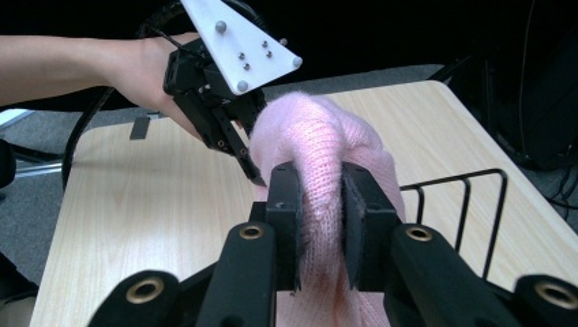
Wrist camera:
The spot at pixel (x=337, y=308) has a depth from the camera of 90 millimeters.
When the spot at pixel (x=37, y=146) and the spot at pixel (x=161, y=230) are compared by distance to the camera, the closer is the spot at pixel (x=161, y=230).
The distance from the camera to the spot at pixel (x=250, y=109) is 263 millimeters.
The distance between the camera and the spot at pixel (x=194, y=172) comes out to 396 millimeters.
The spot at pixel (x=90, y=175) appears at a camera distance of 391 millimeters.
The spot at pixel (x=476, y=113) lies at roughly 1387 millimeters from the camera.
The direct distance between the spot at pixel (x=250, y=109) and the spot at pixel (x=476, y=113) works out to 1464 millimeters.
